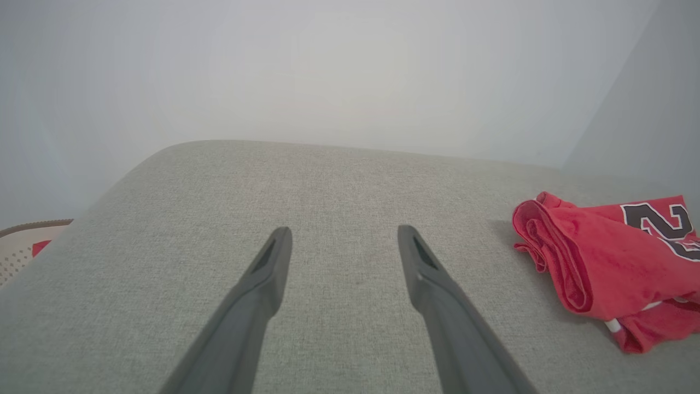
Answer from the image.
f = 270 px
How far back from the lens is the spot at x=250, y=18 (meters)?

0.522 meters

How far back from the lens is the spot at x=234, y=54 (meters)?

0.565 meters

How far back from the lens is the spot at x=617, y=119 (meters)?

0.670 meters

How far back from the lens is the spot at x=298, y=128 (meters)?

0.659 meters

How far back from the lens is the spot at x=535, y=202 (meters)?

0.264 meters

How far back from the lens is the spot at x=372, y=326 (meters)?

0.205 meters

